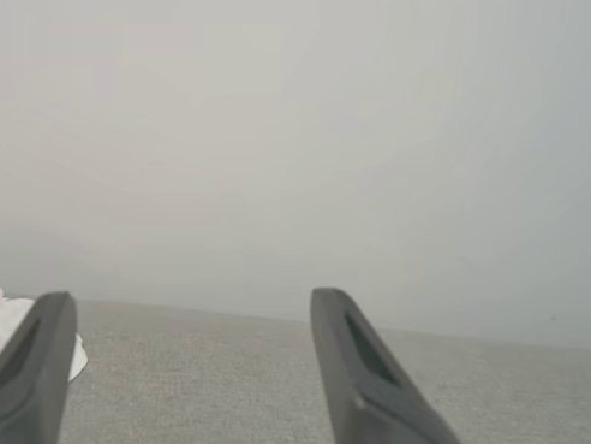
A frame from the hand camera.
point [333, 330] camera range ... 9 cm
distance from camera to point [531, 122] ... 71 cm
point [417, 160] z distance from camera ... 69 cm
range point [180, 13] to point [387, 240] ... 35 cm
